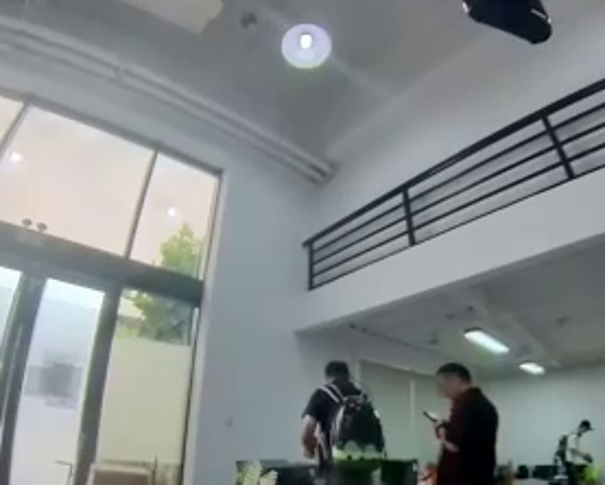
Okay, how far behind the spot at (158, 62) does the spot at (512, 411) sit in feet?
4.9 ft

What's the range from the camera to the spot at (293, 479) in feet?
7.4 ft

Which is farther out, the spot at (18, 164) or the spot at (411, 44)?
the spot at (411, 44)

